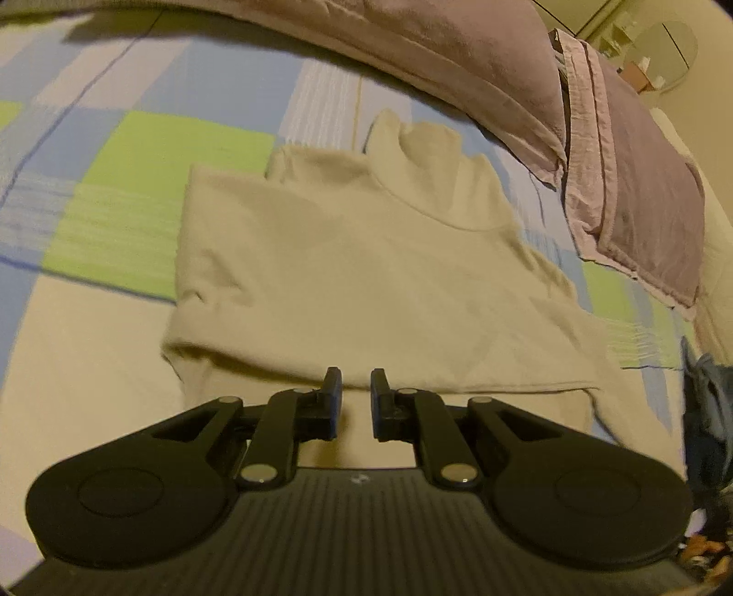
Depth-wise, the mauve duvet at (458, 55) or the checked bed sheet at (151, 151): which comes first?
the checked bed sheet
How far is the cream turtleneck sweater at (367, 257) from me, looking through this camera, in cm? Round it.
about 26 cm
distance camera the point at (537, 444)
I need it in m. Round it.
about 0.06 m
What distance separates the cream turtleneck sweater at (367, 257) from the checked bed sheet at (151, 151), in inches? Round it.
about 8 in
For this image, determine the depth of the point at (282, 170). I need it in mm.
about 256 mm
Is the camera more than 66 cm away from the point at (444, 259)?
no
